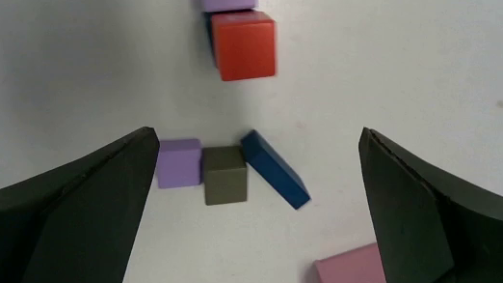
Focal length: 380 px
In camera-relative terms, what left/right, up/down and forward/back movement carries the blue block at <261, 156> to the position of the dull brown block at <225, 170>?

23 mm left / 8 mm down / 3 mm back

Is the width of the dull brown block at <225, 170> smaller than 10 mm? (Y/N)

N

